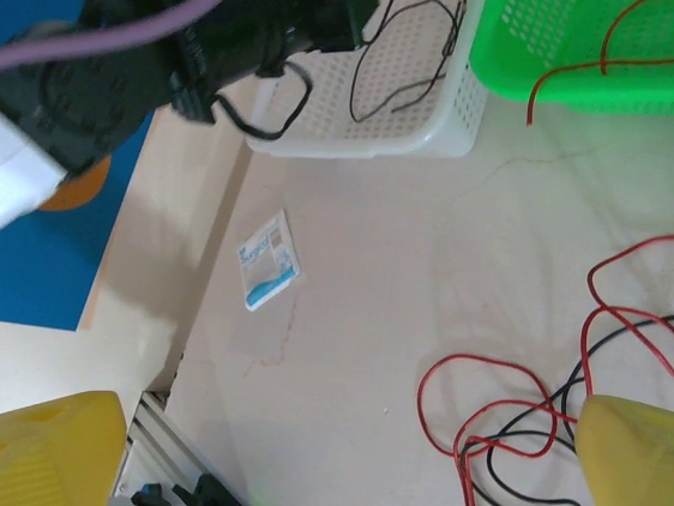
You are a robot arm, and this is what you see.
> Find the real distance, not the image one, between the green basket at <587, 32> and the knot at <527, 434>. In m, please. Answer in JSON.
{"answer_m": 0.323}
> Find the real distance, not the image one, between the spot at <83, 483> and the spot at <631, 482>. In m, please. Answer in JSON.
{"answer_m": 0.094}
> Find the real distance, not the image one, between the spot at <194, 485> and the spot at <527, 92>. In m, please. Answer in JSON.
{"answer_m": 0.570}
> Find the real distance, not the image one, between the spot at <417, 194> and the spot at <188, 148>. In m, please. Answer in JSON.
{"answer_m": 0.399}
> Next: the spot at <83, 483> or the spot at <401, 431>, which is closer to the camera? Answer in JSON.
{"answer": "spot at <83, 483>"}
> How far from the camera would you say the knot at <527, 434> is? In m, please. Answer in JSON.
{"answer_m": 0.340}
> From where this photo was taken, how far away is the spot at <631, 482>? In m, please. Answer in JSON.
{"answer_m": 0.078}
